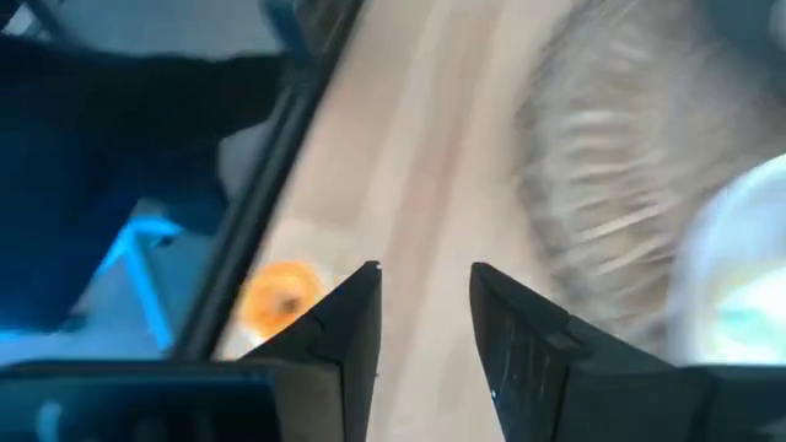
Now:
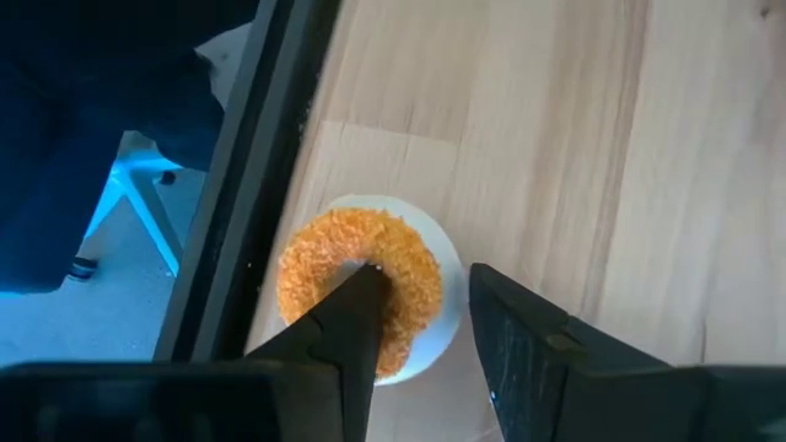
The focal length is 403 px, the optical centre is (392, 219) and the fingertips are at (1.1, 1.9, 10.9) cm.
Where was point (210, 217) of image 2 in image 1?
[207, 276]
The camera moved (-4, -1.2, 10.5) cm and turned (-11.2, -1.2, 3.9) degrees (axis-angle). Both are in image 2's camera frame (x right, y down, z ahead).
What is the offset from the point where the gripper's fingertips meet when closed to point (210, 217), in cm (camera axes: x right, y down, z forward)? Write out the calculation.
Same point in image 1: (207, 276)
Lens distortion: small, but the parallax is too slight for a reliable depth
Estimated depth ≈ 12.6 cm
Right of the camera = (x − centre x) × depth ÷ focal length = (210 − 392) × 12.6 ÷ 403 = -5.7 cm
Down from the camera = (y − centre y) × depth ÷ focal length = (217 − 219) × 12.6 ÷ 403 = -0.1 cm
Offset = (right, down, depth) − fingertips = (-5.7, -0.1, 12.6) − (1.1, 1.9, 10.9) = (-6.8, -2.0, 1.7) cm
Is that point where the fingertips would close? no
